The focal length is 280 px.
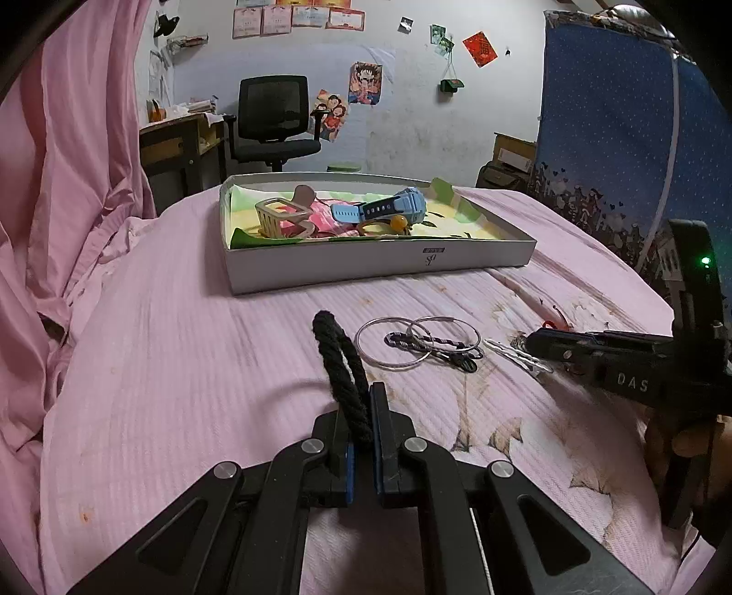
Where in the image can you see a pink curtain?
(60, 182)

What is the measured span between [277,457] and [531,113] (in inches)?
138.16

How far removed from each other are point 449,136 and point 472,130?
10.83 inches

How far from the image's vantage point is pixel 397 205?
0.911 feet

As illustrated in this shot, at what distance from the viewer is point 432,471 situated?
0.205 ft

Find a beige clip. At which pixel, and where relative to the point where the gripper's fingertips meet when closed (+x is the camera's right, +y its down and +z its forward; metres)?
(279, 217), offset (-0.069, -0.120, 0.090)

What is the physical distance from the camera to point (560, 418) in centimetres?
12.3

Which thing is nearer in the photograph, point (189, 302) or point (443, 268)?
point (189, 302)

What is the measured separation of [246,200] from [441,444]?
1.138 feet

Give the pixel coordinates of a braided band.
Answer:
(422, 339)

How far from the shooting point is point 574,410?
129mm

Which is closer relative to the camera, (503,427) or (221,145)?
(503,427)

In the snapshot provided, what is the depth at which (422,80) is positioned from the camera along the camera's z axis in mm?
1620

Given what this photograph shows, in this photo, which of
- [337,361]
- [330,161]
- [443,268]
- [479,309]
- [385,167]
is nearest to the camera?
[337,361]

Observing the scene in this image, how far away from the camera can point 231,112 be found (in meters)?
1.314

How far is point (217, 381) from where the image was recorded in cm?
12.2

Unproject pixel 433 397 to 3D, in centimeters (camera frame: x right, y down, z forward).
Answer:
(3.4, 3.7, 12.7)

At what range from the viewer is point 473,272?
0.263 meters

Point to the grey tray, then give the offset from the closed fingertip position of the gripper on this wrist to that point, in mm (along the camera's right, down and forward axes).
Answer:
(379, 268), offset (14, -74, 87)

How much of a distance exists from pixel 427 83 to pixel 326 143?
1008mm

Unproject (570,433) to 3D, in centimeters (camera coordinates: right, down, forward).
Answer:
(11.4, 6.2, 11.3)

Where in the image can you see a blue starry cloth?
(608, 137)

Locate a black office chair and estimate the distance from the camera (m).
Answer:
(274,123), 1.405 m
